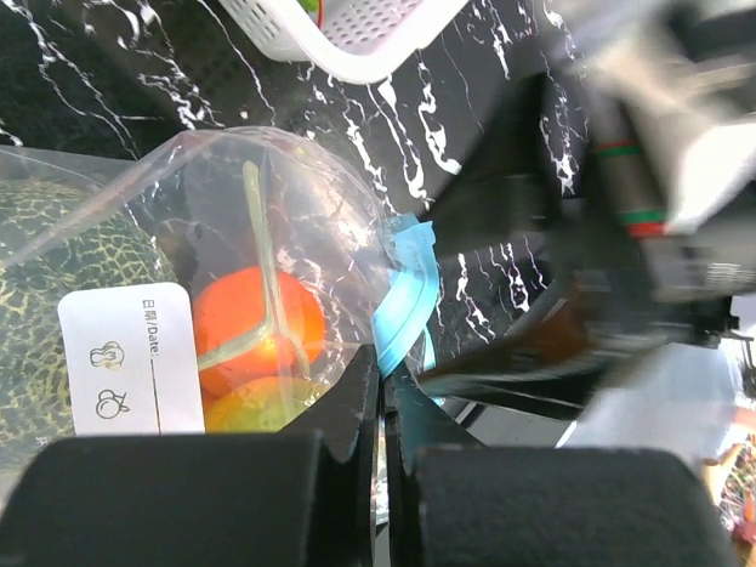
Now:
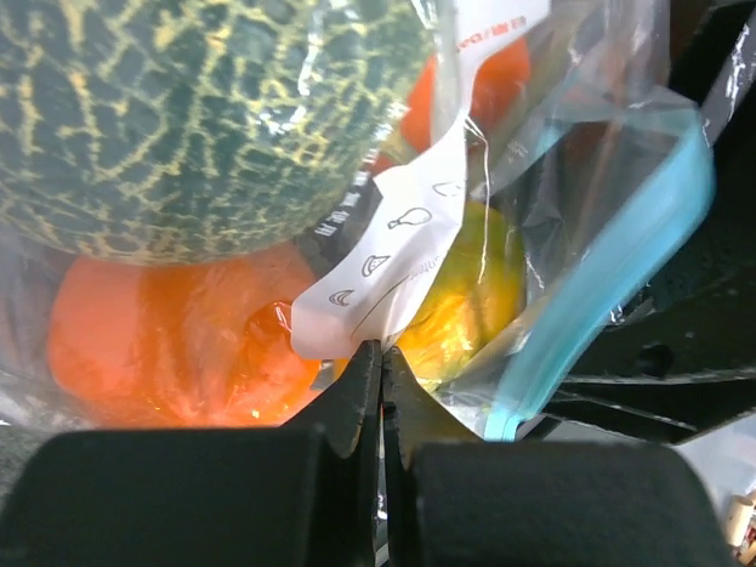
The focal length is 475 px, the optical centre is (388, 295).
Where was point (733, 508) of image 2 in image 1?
[703, 470]
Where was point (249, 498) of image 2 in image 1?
on the gripper
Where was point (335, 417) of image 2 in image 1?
on the gripper
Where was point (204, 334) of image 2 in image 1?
hidden
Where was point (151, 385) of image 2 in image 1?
hidden
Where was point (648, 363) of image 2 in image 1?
moved
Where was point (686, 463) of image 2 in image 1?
on the gripper
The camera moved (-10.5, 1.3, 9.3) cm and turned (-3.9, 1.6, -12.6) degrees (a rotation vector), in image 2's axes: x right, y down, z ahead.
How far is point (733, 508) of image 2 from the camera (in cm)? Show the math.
In image 1: (703, 470)
Lens distortion: small
Corrected for the turn = (703, 470) rotated by (3.9, -1.6, 12.6) degrees = (636, 492)
Shift in x = 636 - 733 = -97 px
Pixels from centre = 636 - 388 = 248 px
Depth = (focal length * move right - pixels from centre * move ahead) / shift = (475 * (-10.5) - 248 * 9.3) / (-97) = (-4987.5 - 2306.4) / (-97) = -7293.9 / (-97) = 75.2 cm
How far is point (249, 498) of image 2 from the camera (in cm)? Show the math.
In image 1: it moves with the camera, so can't triangulate
Depth: about 3.1 cm
